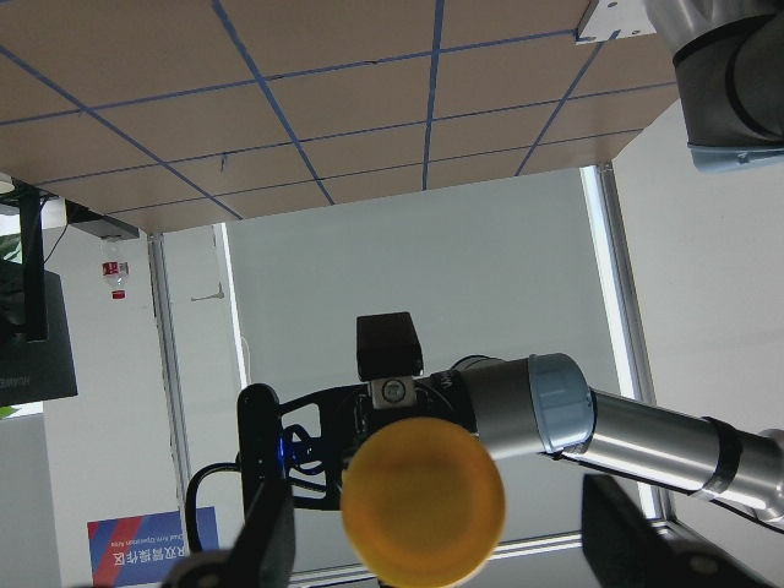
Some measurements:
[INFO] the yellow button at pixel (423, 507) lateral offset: 0.005 m left
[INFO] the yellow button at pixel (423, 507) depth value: 0.138 m
